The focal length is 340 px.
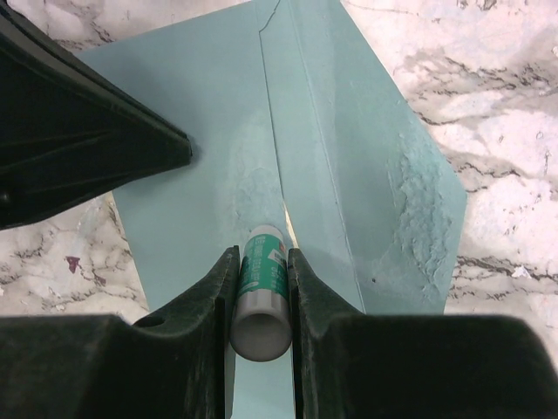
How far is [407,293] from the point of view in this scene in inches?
7.05

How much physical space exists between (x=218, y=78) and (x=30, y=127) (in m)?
0.083

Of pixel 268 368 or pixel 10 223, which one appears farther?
pixel 268 368

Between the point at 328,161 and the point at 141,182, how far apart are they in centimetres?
9.5

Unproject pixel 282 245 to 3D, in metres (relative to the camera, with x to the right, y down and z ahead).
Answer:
(0.000, 0.015, 0.154)

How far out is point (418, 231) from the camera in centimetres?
17.4

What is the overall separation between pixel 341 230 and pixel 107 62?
0.468ft

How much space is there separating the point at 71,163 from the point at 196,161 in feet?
0.185

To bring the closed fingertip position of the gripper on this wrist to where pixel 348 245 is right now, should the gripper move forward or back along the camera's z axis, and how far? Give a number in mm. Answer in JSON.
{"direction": "forward", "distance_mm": 27}

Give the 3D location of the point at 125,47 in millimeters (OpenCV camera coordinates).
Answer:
(-76, -80, 165)

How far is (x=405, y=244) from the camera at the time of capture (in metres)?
0.176

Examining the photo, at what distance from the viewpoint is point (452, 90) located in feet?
0.541

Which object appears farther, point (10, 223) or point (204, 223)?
point (204, 223)

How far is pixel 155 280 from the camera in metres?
0.180

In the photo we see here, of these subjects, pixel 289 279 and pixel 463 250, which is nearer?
pixel 289 279

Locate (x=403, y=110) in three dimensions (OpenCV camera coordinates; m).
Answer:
(0.059, -0.050, 0.166)

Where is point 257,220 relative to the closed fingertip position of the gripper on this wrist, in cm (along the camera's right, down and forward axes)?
(-0.6, -1.5, 2.5)

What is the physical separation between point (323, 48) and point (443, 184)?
8.9cm

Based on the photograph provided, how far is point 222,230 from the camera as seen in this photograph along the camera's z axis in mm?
175

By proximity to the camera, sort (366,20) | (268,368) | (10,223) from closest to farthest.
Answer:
(10,223) < (366,20) < (268,368)

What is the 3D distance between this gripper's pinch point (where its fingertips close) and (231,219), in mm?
36

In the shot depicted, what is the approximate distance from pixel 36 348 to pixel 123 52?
0.557 feet

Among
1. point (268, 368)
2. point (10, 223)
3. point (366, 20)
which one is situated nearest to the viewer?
point (10, 223)

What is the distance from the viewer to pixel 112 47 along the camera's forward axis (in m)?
0.165

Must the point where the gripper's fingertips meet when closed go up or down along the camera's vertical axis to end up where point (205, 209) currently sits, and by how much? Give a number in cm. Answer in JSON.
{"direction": "up", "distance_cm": 2.1}

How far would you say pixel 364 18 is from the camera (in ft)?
0.529

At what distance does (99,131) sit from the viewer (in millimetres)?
129
